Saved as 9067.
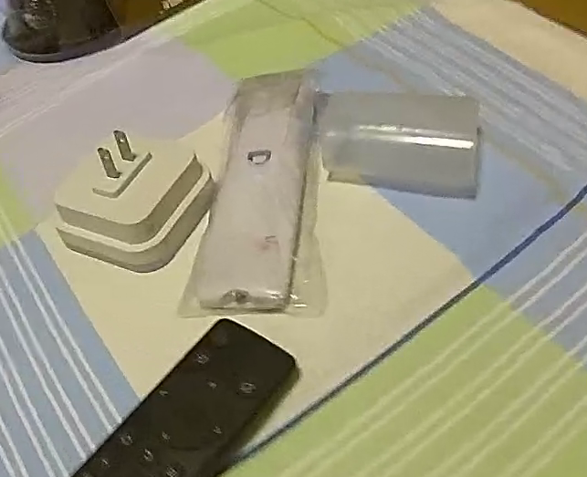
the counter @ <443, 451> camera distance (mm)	231
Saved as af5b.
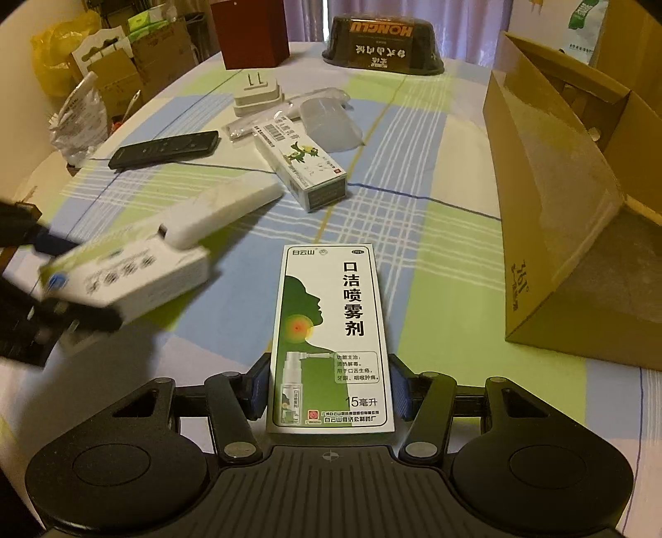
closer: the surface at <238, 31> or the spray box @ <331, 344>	spray box @ <331, 344>
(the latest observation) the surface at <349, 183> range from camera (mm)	260
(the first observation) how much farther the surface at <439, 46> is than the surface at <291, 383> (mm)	145
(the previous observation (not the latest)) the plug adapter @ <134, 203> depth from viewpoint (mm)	294
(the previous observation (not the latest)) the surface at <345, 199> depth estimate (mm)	320
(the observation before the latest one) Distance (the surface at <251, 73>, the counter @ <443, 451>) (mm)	253
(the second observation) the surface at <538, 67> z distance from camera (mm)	240
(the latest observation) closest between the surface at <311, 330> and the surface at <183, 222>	surface at <311, 330>
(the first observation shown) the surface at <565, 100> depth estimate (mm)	358
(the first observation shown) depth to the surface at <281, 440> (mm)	240
